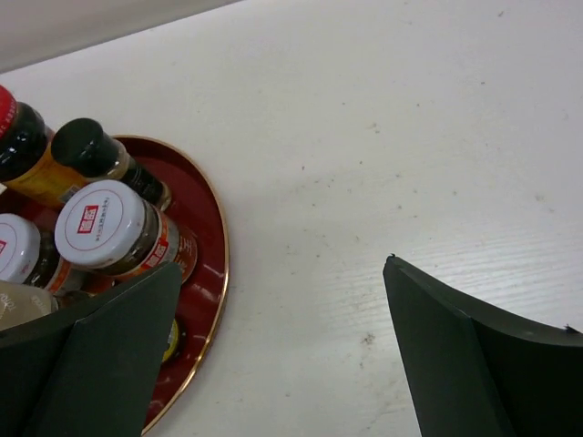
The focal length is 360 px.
Q: Is the target, the white-lidded jar located at (x=100, y=225), left or right of where the fingers are?
A: left
Q: Teleop check — nudging the hand 1.4 inches forward, would it still be short of the white-lidded jar located at (x=100, y=225)? Yes or no?
A: Yes.
